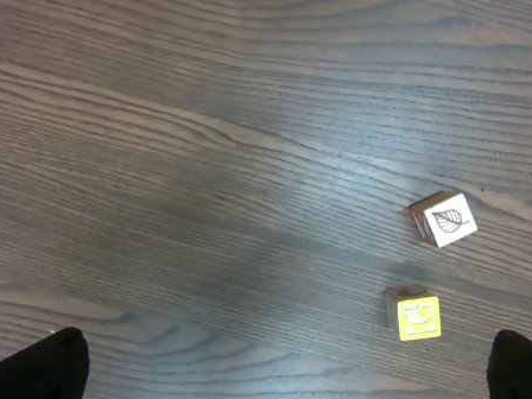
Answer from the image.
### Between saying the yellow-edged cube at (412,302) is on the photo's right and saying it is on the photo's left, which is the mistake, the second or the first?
The second

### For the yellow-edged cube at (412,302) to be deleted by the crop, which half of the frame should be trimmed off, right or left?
Right

